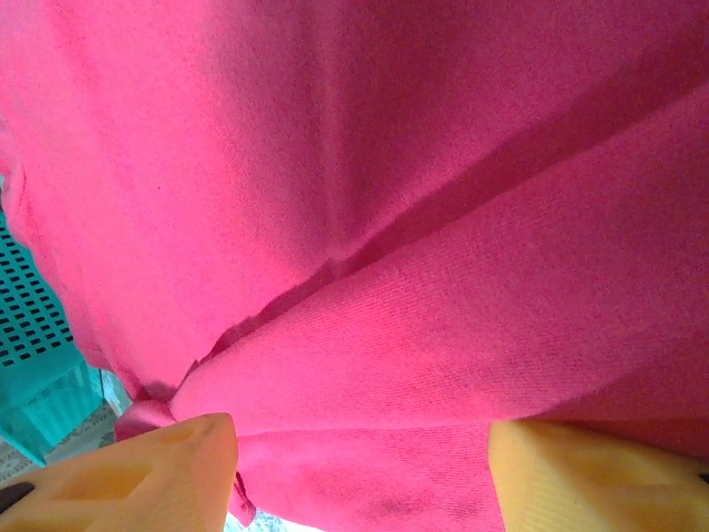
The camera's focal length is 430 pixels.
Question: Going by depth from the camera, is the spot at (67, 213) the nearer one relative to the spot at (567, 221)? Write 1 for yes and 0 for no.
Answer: 0

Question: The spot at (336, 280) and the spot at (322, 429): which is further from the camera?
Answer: spot at (322, 429)

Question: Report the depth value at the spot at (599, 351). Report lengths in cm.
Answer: 6.7

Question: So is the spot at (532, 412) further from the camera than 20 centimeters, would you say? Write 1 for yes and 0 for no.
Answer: 0

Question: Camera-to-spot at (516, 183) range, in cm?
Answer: 6.6

